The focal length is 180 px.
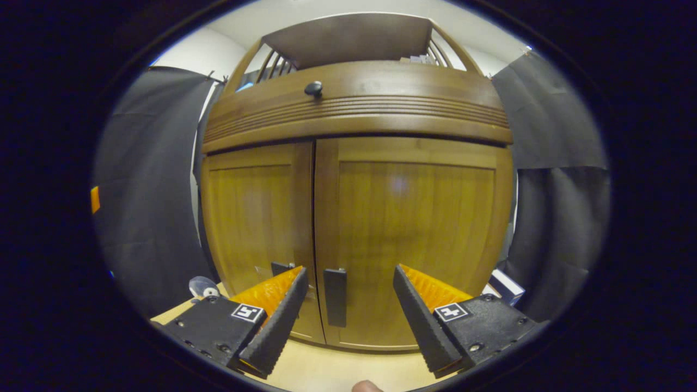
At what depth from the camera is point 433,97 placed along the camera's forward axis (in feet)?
0.56

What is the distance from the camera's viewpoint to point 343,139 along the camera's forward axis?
206 mm

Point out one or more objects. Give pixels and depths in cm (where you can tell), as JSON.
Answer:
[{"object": "round knob", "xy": [313, 88], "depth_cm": 18.5}, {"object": "box", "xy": [503, 286]}, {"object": "wooden shoe cabinet", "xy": [354, 114], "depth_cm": 19.3}]

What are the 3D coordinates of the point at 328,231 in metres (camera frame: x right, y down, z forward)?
(-0.028, 0.047, 0.229)

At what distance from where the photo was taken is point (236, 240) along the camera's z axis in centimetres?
27.2

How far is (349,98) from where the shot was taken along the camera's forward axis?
0.19m

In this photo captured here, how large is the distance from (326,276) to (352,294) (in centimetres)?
5.9

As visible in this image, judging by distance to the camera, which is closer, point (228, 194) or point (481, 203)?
point (481, 203)

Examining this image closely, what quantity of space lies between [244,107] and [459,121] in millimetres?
341

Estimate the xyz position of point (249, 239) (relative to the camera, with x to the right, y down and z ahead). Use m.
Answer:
(-0.176, 0.079, 0.264)

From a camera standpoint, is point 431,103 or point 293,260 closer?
point 431,103

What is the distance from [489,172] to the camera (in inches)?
6.57

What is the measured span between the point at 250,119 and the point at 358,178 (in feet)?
0.71

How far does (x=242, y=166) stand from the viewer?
0.798 ft

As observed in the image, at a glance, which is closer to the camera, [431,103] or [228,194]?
[431,103]

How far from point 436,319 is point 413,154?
18.6 cm

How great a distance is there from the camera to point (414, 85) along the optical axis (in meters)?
0.17

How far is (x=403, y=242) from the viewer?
20.7cm
